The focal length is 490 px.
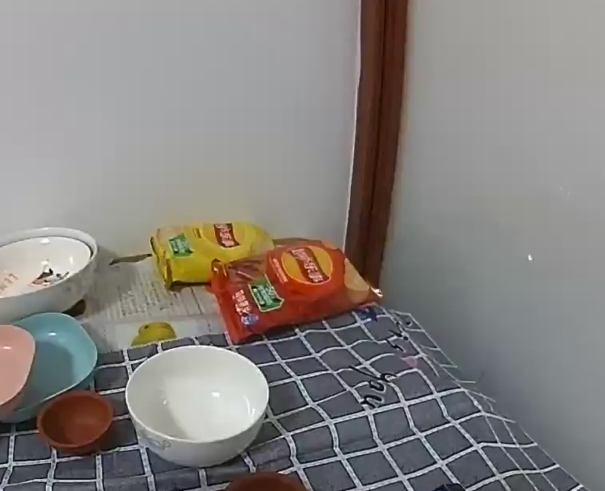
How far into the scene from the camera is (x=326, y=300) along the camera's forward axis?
59.4 centimetres

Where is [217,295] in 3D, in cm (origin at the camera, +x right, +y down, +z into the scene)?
(-10.2, 6.1, 58.8)

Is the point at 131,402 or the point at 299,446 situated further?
the point at 299,446

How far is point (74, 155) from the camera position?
2.132 feet

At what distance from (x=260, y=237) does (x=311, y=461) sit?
0.376 metres

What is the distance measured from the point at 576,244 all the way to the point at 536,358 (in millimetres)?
155

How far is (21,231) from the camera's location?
639 millimetres

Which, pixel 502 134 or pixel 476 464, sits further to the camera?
pixel 502 134

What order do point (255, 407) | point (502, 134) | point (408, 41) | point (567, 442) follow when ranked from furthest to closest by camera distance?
point (408, 41) > point (502, 134) > point (567, 442) > point (255, 407)

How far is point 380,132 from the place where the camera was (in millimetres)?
792

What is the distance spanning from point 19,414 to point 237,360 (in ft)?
0.716

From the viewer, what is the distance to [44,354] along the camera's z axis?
0.486 meters

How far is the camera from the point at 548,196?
52.7 centimetres

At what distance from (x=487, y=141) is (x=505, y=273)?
17.0cm

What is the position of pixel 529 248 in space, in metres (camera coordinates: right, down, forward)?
(0.280, -0.007, 0.563)

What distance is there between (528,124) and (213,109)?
43.9cm

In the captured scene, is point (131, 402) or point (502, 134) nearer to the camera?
point (131, 402)

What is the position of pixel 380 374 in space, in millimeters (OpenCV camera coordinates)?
(87, 135, 516)

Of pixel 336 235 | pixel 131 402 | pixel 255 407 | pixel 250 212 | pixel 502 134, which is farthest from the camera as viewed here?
pixel 336 235

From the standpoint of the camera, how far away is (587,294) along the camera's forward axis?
0.483 metres

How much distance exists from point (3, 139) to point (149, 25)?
0.260 metres

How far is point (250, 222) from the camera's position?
81.4 cm

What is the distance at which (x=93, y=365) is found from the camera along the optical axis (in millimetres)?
444
